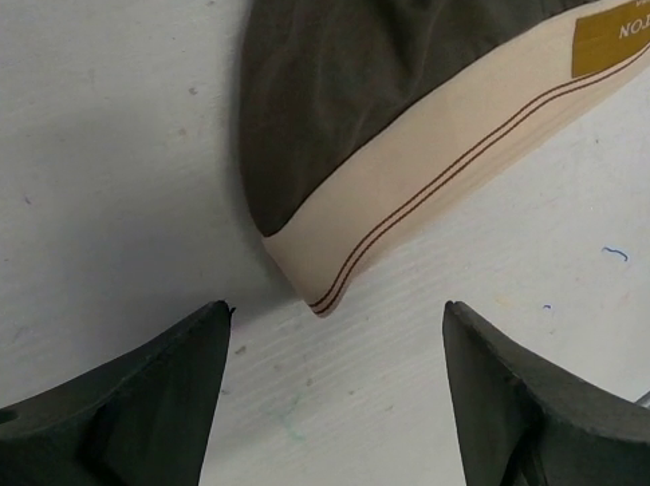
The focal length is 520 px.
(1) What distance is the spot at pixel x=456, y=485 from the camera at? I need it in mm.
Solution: 260 millimetres
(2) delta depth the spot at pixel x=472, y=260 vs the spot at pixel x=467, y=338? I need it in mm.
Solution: 75 millimetres
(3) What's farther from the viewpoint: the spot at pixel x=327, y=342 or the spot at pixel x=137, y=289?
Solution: the spot at pixel x=327, y=342
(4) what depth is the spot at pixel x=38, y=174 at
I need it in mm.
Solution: 120 millimetres
